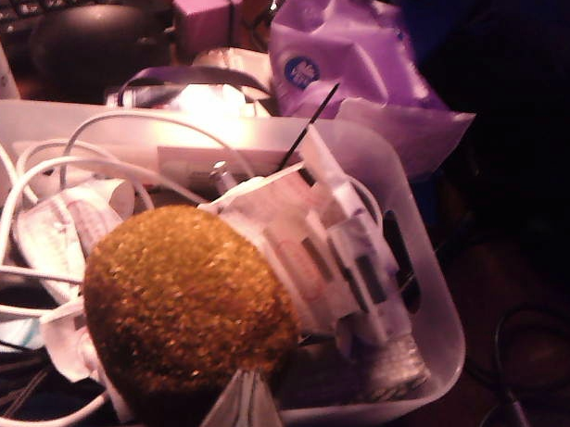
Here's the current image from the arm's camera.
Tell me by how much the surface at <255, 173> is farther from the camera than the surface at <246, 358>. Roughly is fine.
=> The surface at <255, 173> is farther by 134 mm.
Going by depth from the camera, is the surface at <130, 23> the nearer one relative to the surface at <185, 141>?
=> No.
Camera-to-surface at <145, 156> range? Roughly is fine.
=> About 234 mm.
